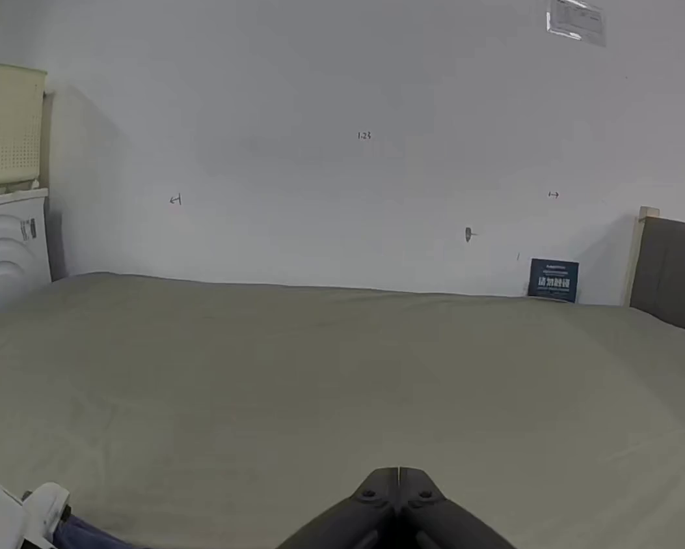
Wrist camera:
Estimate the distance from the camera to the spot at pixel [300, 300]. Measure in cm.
98.2

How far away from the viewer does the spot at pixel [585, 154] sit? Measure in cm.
97.1

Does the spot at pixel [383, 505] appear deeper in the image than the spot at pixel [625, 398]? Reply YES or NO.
NO

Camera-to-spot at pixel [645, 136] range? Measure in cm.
91.4

